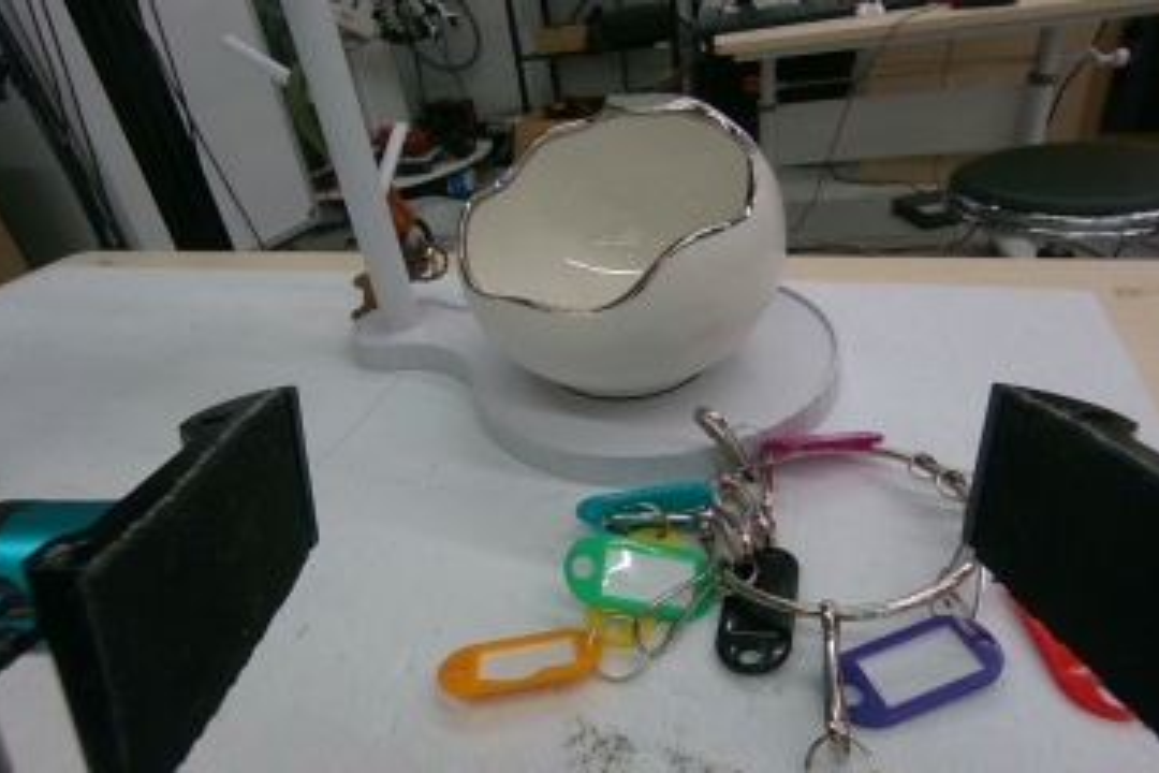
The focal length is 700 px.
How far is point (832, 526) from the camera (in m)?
0.237
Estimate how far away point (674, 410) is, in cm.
28.4
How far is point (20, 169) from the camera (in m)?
1.900
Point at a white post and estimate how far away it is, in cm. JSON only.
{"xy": [384, 246], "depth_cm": 36.2}
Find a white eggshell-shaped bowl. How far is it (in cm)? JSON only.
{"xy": [622, 236], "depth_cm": 33.5}
